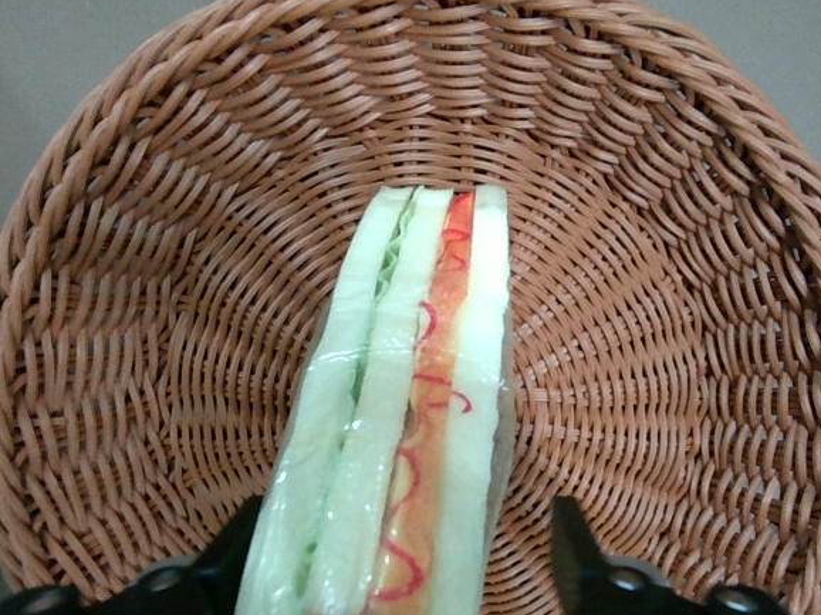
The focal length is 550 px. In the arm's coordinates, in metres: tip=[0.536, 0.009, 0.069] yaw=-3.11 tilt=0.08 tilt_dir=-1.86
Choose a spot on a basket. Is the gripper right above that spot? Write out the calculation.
Basket: pixel (682, 270)
Where the gripper would land: (417, 511)
Offset right in the image ~ 0.102 m
Offset up in the image ~ 0.071 m
Image right, in the arm's axes = (cos(yaw), sin(yaw)) = (cos(-3.11), sin(-3.11)) = (-1.000, -0.032)
Image up, in the arm's axes = (-sin(yaw), cos(yaw)) = (0.032, -1.000)
Move = offset right * image right + offset up * image up = 0.102 * (-1.000, -0.032) + 0.071 * (0.032, -1.000) = (-0.100, -0.074) m
Goal = tip + move = (0.536, 0.009) + (-0.100, -0.074) = (0.436, -0.065) m
Distance to move = sqrt((-0.100)**2 + (-0.074)**2) = 0.124 m
Lined up (within 0.02 m)? 0.124 >= 0.02, so no
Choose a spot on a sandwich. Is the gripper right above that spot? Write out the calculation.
Sandwich: pixel (409, 523)
Where the gripper would land: (417, 511)
Offset right in the image ~ 0.000 m
Offset up in the image ~ 0.015 m, after correcting for the viewing angle (in raw pixels, the point is below the landing spot)
Image right, in the arm's axes = (cos(yaw), sin(yaw)) = (cos(-3.11), sin(-3.11)) = (-1.000, -0.032)
Image up, in the arm's axes = (-sin(yaw), cos(yaw)) = (0.032, -1.000)
Move = offset right * image right + offset up * image up = 0.000 * (-1.000, -0.032) + 0.015 * (0.032, -1.000) = (0.000, -0.015) m
Goal = tip + move = (0.536, 0.009) + (0.000, -0.015) = (0.536, -0.006) m
Distance to move = sqrt(0.000**2 + (-0.015)**2) = 0.015 m
Lined up (within 0.02 m)? 0.015 < 0.02, so yes
